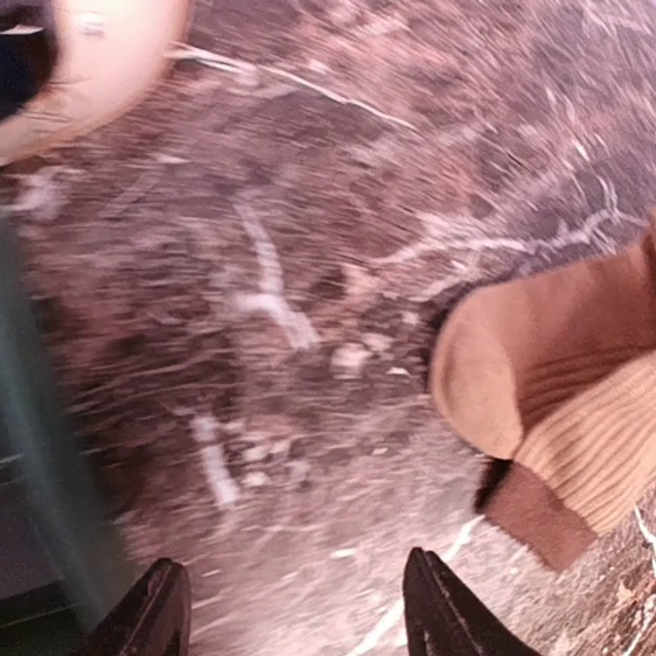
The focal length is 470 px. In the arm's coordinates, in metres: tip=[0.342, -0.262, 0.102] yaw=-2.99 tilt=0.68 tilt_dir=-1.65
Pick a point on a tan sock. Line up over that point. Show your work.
Tan sock: pixel (573, 410)
Spot straight below the gripper: (252, 514)
Gap right in the picture: about 0.135 m
Gap up in the picture: about 0.035 m
Picture right, in the arm's axes = (cos(yaw), sin(yaw)) = (cos(-2.99), sin(-2.99)) = (-0.989, -0.151)
Picture up, in the arm's axes = (-sin(yaw), cos(yaw)) = (0.151, -0.989)
Move = gap right * picture right + gap up * picture up = 0.135 * (-0.989, -0.151) + 0.035 * (0.151, -0.989) = (-0.128, -0.055) m
Goal = tip + move = (0.342, -0.262) + (-0.128, -0.055) = (0.214, -0.317) m
Length of the move = sqrt((-0.128)^2 + (-0.055)^2) = 0.139 m
Lined up already (within 0.02 m)? 0.139 >= 0.02, so no
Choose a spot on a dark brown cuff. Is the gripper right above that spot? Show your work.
Dark brown cuff: pixel (524, 506)
Spot straight below the gripper: (252, 514)
Gap right in the picture: about 0.125 m
Gap up in the picture: about -0.007 m
Picture right, in the arm's axes = (cos(yaw), sin(yaw)) = (cos(-2.99), sin(-2.99)) = (-0.989, -0.151)
Picture up, in the arm's axes = (-sin(yaw), cos(yaw)) = (0.151, -0.989)
Move = gap right * picture right + gap up * picture up = 0.125 * (-0.989, -0.151) + (-0.007) * (0.151, -0.989) = (-0.125, -0.012) m
Goal = tip + move = (0.342, -0.262) + (-0.125, -0.012) = (0.217, -0.274) m
Length of the move = sqrt((-0.125)^2 + (-0.012)^2) = 0.126 m
Lined up (within 0.02 m)? 0.126 >= 0.02, so no
